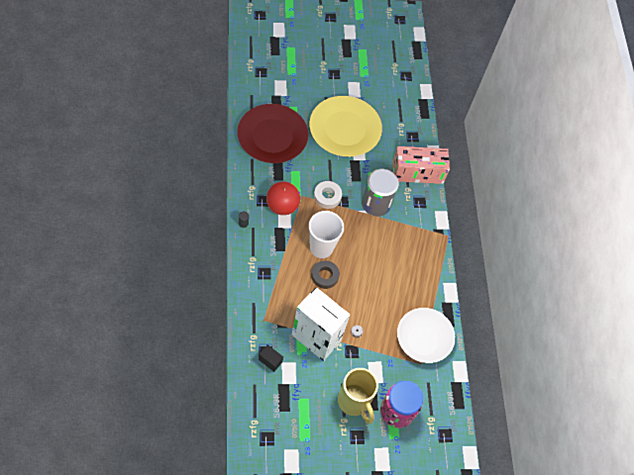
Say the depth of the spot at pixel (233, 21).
Roughly 2.38 meters.

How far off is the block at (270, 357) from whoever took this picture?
Roughly 1.91 meters.

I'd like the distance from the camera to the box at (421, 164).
Roughly 2.14 meters.

